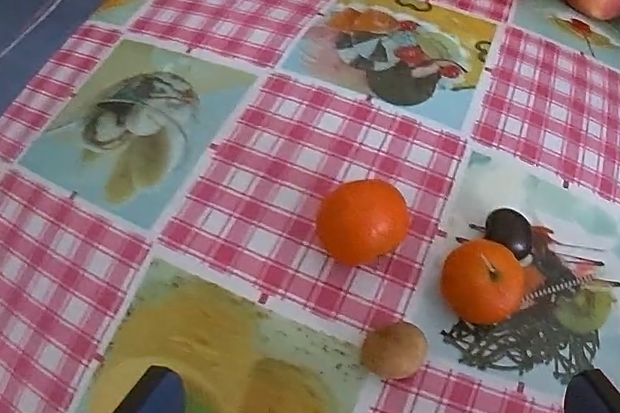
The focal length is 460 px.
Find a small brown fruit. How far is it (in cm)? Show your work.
Position in the image: (394, 349)
Endpoints: (359, 359), (428, 344)
Size in the image = sqrt((428 - 359)^2 + (359 - 344)^2) = 71 px
Actual size: about 2.9 cm
Depth = focal length * actual size / size in the image = 460 * 2.9 / 71 = 18.8 cm
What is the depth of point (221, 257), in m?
0.209
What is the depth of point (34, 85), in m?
0.248
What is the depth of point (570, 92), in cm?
28.0
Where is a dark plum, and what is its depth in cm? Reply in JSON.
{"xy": [510, 231], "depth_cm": 21.2}
